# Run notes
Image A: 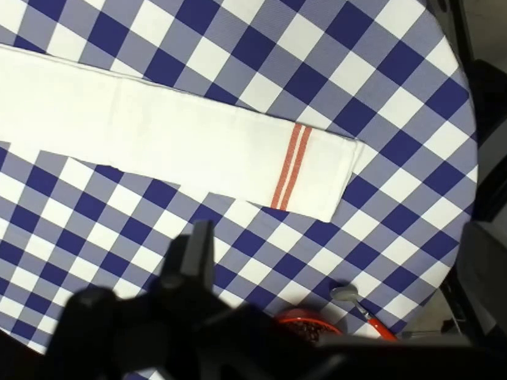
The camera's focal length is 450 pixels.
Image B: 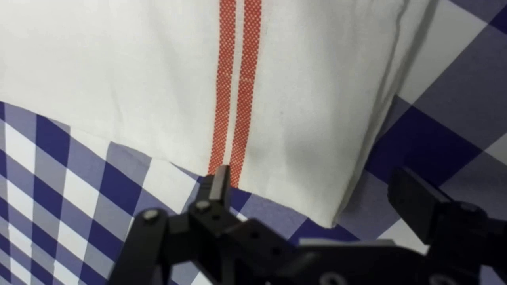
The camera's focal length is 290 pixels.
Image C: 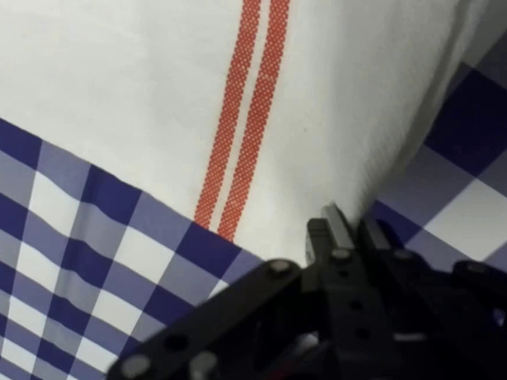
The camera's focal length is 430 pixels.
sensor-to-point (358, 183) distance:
6.4 in
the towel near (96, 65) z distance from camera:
8.6 in
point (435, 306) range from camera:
3.9 in
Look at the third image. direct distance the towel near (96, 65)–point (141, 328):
10.3 in
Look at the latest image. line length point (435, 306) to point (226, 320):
1.9 in
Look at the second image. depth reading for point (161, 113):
8.2 in
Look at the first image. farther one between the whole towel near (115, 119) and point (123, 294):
point (123, 294)
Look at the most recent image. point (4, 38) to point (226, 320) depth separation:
5.3 in
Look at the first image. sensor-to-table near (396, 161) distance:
24.9 in
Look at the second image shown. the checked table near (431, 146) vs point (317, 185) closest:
the checked table near (431, 146)
